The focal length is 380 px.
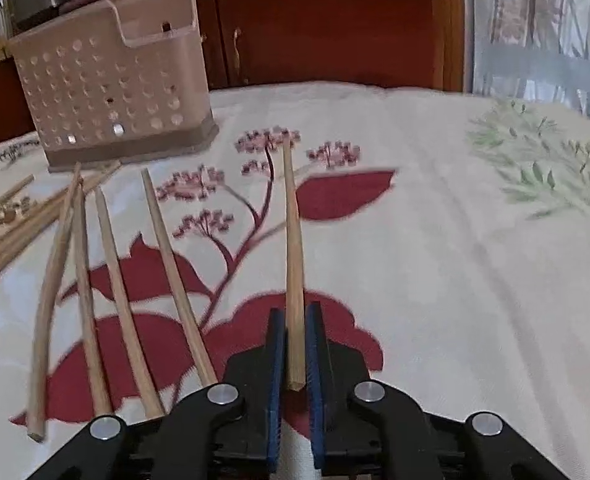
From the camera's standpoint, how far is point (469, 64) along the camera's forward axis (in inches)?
40.31

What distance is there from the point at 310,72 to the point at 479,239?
0.492m

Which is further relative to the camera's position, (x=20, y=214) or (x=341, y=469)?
(x=20, y=214)

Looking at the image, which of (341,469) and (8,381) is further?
(8,381)

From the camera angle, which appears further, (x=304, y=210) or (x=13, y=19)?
(x=13, y=19)

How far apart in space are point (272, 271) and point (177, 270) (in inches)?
1.92

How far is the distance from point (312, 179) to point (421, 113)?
162 mm

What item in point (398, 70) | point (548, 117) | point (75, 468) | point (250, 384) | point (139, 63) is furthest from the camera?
point (398, 70)

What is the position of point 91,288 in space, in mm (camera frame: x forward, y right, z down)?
(181, -108, 27)

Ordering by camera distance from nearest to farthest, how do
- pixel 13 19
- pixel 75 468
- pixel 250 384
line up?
pixel 75 468, pixel 250 384, pixel 13 19

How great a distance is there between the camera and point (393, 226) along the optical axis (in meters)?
0.199

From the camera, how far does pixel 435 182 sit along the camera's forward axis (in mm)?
232

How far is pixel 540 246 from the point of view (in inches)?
6.73

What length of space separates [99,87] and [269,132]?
15.6cm

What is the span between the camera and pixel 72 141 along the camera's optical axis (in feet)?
0.996

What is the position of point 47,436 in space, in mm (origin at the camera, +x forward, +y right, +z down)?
(111, -97, 79)

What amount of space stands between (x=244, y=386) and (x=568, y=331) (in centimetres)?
13.5

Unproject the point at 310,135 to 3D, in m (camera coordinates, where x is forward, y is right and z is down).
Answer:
(0.312, 0.013, -0.088)

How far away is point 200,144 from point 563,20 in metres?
1.337

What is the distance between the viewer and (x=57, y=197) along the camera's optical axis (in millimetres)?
273

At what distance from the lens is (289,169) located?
26.5cm

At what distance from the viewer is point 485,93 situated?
115.7 centimetres

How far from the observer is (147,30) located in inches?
11.34
